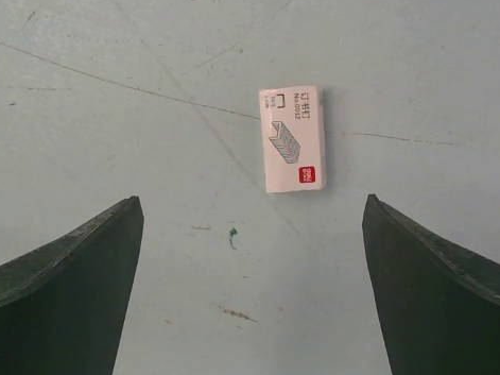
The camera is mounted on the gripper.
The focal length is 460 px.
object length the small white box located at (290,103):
5 centimetres
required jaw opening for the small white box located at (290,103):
3 centimetres
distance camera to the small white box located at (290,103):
23 centimetres
